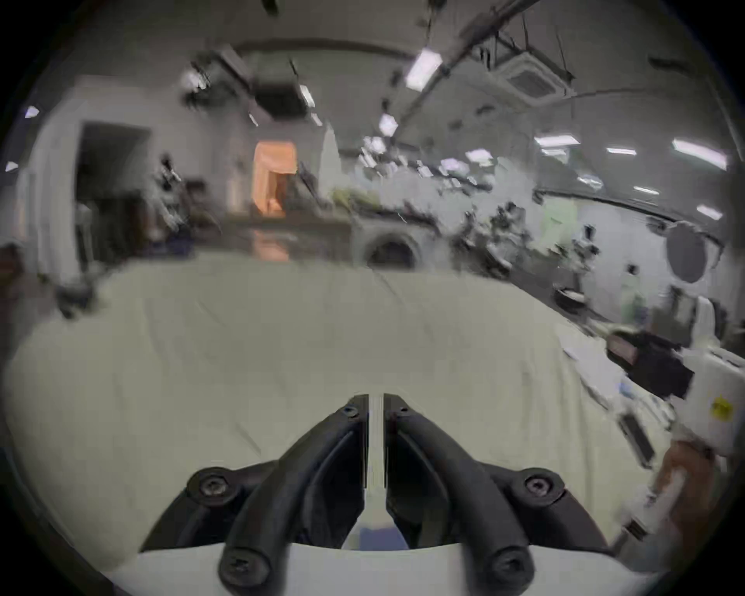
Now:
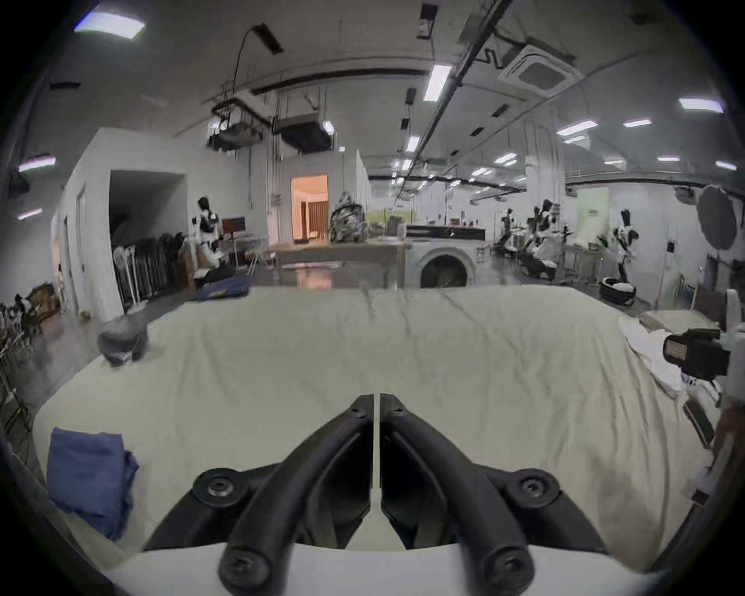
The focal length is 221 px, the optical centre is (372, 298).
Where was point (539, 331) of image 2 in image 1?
[462, 318]
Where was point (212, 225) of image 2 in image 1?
[173, 186]
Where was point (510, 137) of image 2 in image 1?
[488, 137]
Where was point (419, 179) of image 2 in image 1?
[388, 161]
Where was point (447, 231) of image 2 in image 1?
[399, 215]
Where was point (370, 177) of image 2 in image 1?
[340, 152]
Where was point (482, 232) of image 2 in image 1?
[433, 220]
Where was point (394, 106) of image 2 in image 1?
[376, 86]
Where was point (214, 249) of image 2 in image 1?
[172, 211]
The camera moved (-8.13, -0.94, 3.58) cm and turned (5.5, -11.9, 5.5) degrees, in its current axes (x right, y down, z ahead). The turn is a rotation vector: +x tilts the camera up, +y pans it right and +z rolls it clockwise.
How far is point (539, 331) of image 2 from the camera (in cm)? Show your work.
In image 1: (462, 318)
Lens distortion: too large to triangulate
Estimated depth ~ 51.0 cm
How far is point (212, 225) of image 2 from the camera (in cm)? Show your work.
In image 1: (173, 186)
Lens distortion: too large to triangulate
Estimated depth ~ 283.6 cm
